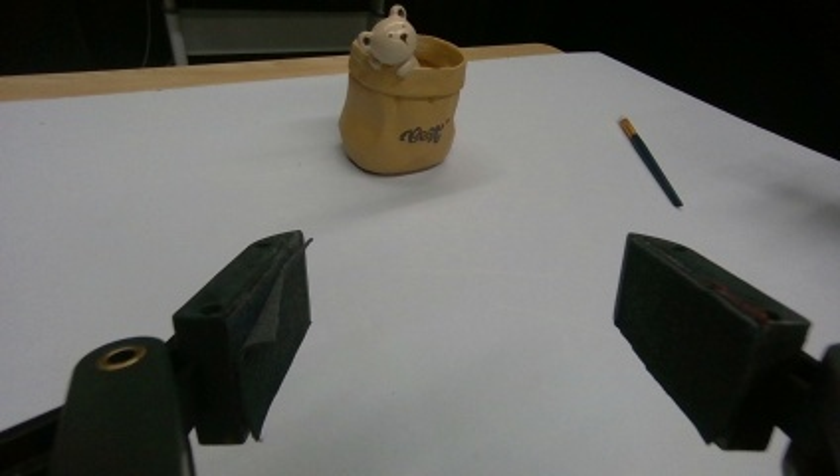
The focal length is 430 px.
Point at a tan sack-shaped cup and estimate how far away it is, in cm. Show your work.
Pixel: (401, 104)
Opposite edges: (347, 95), (455, 113)
Span in pixels = sqrt((455 - 347)**2 + (113 - 95)**2) = 109 px
Physical span ~ 7.4 cm
Depth = focal length * physical span / span in pixels = 430 * 7.4 / 109 = 29.2 cm
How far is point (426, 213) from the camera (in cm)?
28.4
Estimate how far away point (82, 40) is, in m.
1.245
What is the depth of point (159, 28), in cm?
142.2
